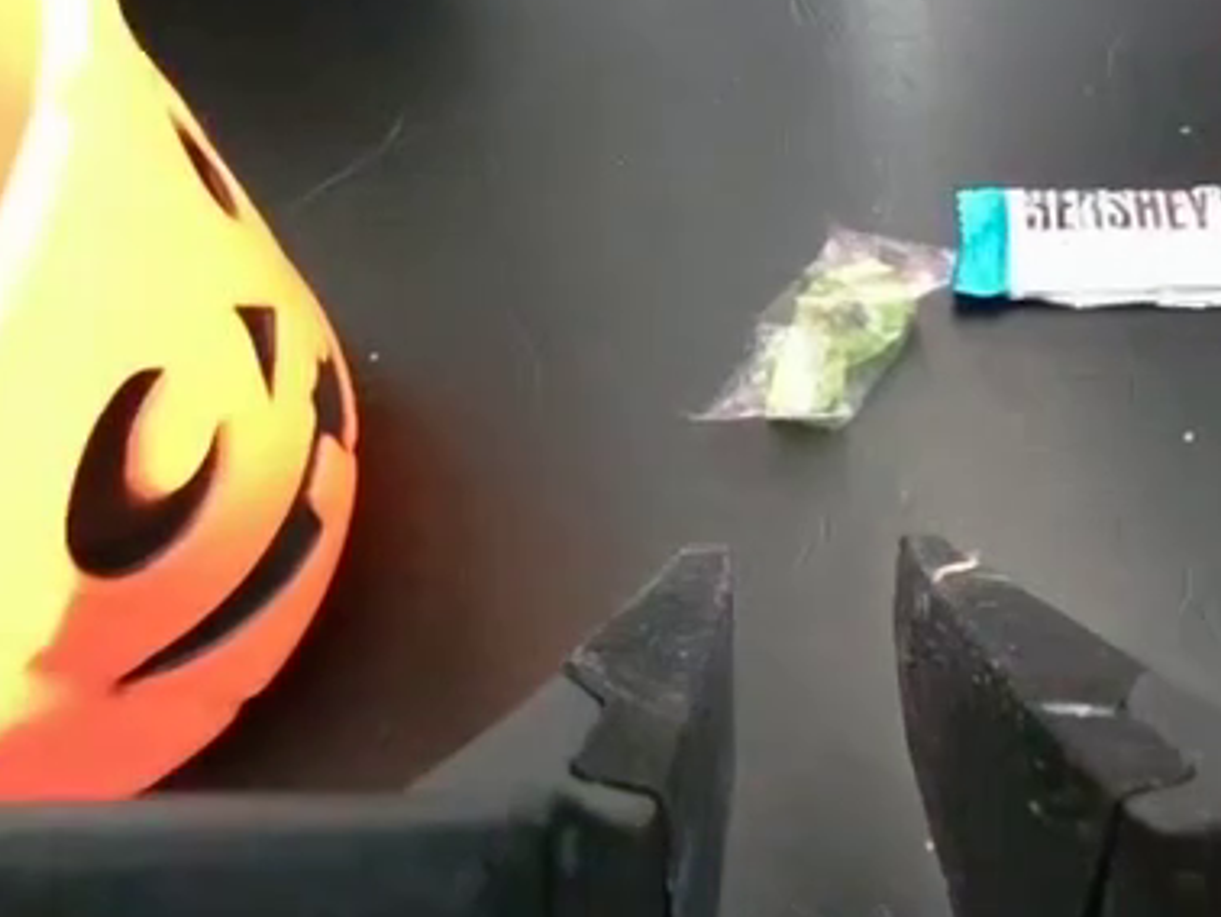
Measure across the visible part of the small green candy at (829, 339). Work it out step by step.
True size ≈ 3.0 cm
Edge pixels: (772, 302), (880, 373)
Apparent size = sqrt((880 - 772)^2 + (373 - 302)^2) = 129 px
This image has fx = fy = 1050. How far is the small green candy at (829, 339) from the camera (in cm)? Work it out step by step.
Depth = focal length * true size / apparent size = 1050 * 3.0 / 129 = 24.4 cm
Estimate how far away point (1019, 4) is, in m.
0.291
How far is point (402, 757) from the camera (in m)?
0.223
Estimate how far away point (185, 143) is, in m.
0.173
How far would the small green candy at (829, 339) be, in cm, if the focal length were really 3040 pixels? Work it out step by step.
Depth = focal length * true size / apparent size = 3040 * 3.0 / 129 = 70.7 cm
